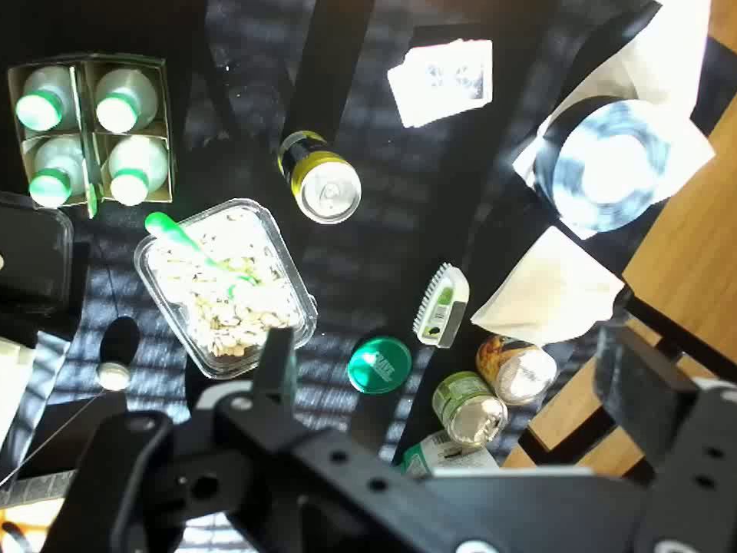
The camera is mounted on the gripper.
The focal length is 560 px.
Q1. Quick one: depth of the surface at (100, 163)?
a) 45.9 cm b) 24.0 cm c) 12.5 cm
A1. a) 45.9 cm

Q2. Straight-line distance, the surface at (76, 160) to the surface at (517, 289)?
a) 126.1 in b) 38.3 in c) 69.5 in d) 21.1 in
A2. d) 21.1 in

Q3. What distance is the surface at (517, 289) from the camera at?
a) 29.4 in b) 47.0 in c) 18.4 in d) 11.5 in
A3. a) 29.4 in

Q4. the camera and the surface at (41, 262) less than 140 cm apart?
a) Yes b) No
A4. a) Yes

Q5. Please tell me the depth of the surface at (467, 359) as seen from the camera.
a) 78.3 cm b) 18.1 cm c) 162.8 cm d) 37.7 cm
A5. a) 78.3 cm

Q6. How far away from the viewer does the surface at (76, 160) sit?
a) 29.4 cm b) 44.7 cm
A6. b) 44.7 cm

